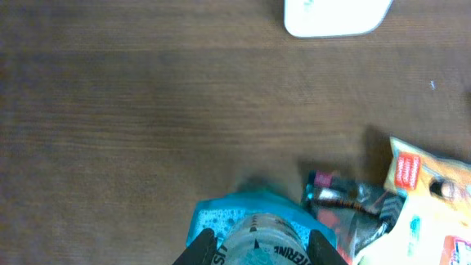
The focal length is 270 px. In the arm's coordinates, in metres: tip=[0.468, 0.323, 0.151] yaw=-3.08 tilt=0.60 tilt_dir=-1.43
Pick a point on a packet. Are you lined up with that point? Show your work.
Packet: pixel (352, 205)
Going straight down, the gripper lands at: (258, 243)
Error right in the picture ≈ 0.072 m
Error up in the picture ≈ 0.007 m
Picture right, in the arm's axes = (cos(yaw), sin(yaw)) = (cos(-3.08), sin(-3.08)) = (-0.998, -0.062)
Picture up, in the arm's axes = (-sin(yaw), cos(yaw)) = (0.062, -0.998)
Move = error right × picture right + error up × picture up = 0.072 × (-0.998, -0.062) + 0.007 × (0.062, -0.998) = (-0.071, -0.011) m
Goal = tip + move = (0.468, 0.323) + (-0.071, -0.011) = (0.397, 0.312) m
Length of the move = √((-0.071)² + (-0.011)²) = 0.072 m
Lined up (within 0.02 m)? 0.072 ≥ 0.02, so no
